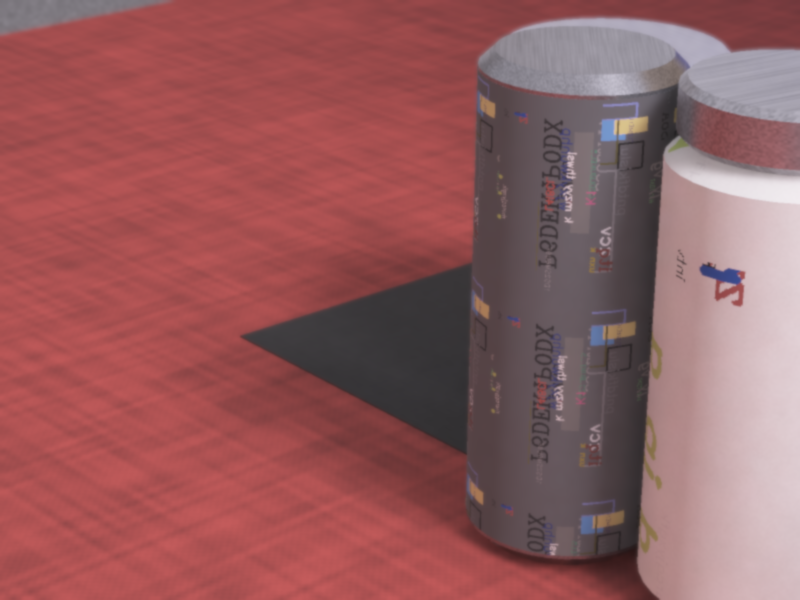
1. Range to the can seen at (565, 286), in centimeters?
50.0
2. Range to point (491, 180), in centimeters?
50.3
3. Range to point (125, 249), in centimeters?
74.5
4. Range to point (659, 195), in centimeters?
49.8
5. Range to point (786, 553), in centimeters?
48.5
6. Range to point (185, 152), in centimeters?
84.9
7. Tell me the distance from the viewpoint to point (459, 146). (in centimeters)
86.0
